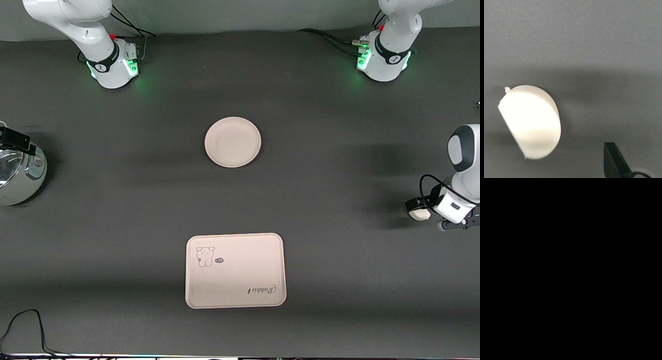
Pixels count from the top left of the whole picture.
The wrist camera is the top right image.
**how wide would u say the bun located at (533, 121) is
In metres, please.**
Around 0.046 m across.

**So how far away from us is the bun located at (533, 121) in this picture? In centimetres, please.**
I'd estimate 19.2 cm.

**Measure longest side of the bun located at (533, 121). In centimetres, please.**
around 6.7 cm

